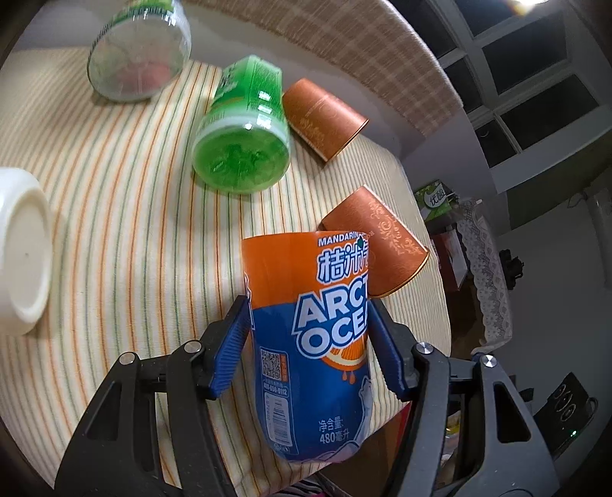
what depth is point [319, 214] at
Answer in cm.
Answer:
22.2 centimeters.
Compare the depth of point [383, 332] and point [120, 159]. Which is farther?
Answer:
Point [120, 159].
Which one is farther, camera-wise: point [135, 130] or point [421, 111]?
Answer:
Point [421, 111].
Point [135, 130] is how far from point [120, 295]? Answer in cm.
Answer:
11.8 centimeters.
